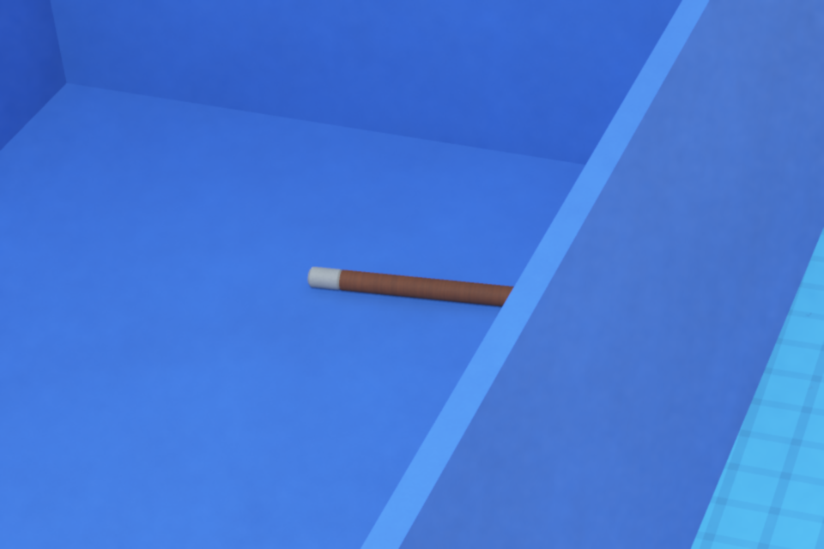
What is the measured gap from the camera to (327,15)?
97.6cm

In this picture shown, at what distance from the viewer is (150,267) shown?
3.047 feet

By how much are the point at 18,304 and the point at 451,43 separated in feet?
0.750

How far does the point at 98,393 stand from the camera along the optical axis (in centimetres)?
86.0

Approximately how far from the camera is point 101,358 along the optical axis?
87.8 centimetres

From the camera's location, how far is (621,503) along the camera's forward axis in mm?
652

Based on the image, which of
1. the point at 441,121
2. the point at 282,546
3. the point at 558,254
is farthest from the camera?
the point at 441,121

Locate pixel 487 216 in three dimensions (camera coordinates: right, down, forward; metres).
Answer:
(0.034, -0.026, 0.942)

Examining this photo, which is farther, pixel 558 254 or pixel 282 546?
pixel 282 546

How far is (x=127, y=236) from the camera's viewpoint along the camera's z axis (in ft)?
3.116

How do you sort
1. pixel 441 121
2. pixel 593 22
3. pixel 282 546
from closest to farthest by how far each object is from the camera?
pixel 282 546
pixel 593 22
pixel 441 121

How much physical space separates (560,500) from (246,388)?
0.963 ft

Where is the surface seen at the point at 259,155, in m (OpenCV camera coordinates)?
(-0.073, -0.057, 0.996)

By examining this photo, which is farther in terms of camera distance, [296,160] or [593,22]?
[296,160]

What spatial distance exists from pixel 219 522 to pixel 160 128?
11.37 inches

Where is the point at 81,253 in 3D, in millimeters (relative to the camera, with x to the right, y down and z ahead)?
(-149, -9, 941)

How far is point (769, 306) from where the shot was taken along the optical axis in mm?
831

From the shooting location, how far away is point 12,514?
80.4cm

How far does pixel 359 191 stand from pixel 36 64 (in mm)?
187

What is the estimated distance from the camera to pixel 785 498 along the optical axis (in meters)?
0.784

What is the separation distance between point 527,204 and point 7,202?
244mm

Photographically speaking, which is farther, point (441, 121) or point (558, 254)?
point (441, 121)

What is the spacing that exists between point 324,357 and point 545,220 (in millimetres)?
131
